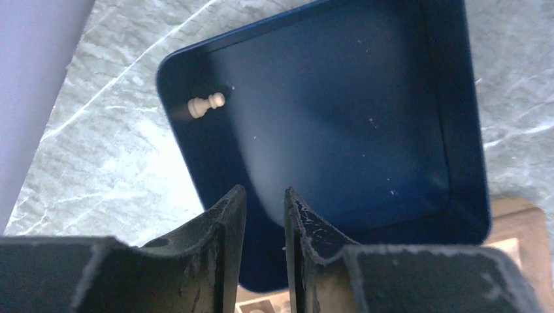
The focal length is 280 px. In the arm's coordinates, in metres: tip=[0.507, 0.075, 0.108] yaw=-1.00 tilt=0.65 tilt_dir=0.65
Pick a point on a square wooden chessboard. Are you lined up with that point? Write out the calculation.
Square wooden chessboard: at (518, 237)
Going straight down, the gripper lands at: (275, 153)
Error right in the image: about 0.192 m
Error up in the image: about -0.057 m
Image right, in the arm's axes = (cos(yaw), sin(yaw)) = (cos(-1.00), sin(-1.00)) = (0.540, -0.841)
Image up, in the arm's axes = (-sin(yaw), cos(yaw)) = (0.841, 0.540)
Move = error right * image right + error up * image up = 0.192 * (0.540, -0.841) + (-0.057) * (0.841, 0.540) = (0.056, -0.192) m
New position = tip + move = (0.507, 0.075) + (0.056, -0.192) = (0.563, -0.117) m
Length of the move = sqrt(0.056^2 + (-0.192)^2) = 0.200 m
Lined up (within 0.02 m)? 0.200 >= 0.02, so no
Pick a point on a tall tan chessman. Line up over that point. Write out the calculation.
Tall tan chessman: at (198, 104)
Going straight down, the gripper lands at: (275, 153)
Error right in the image: about -0.060 m
Error up in the image: about 0.041 m
Image right, in the arm's axes = (cos(yaw), sin(yaw)) = (cos(-1.00), sin(-1.00)) = (0.540, -0.841)
Image up, in the arm's axes = (-sin(yaw), cos(yaw)) = (0.841, 0.540)
Move = error right * image right + error up * image up = -0.060 * (0.540, -0.841) + 0.041 * (0.841, 0.540) = (0.002, 0.073) m
New position = tip + move = (0.507, 0.075) + (0.002, 0.073) = (0.509, 0.148) m
Length of the move = sqrt(0.002^2 + 0.073^2) = 0.073 m
Lined up to begin with (within 0.02 m)? 0.073 >= 0.02, so no
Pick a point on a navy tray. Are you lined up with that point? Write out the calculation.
Navy tray: at (345, 123)
Going straight down, the gripper lands at: (275, 153)
Error right in the image: about 0.056 m
Error up in the image: about 0.027 m
Image right, in the arm's axes = (cos(yaw), sin(yaw)) = (cos(-1.00), sin(-1.00)) = (0.540, -0.841)
Image up, in the arm's axes = (-sin(yaw), cos(yaw)) = (0.841, 0.540)
Move = error right * image right + error up * image up = 0.056 * (0.540, -0.841) + 0.027 * (0.841, 0.540) = (0.053, -0.033) m
New position = tip + move = (0.507, 0.075) + (0.053, -0.033) = (0.560, 0.042) m
Length of the move = sqrt(0.053^2 + (-0.033)^2) = 0.062 m
Lined up (within 0.02 m)? 0.062 >= 0.02, so no
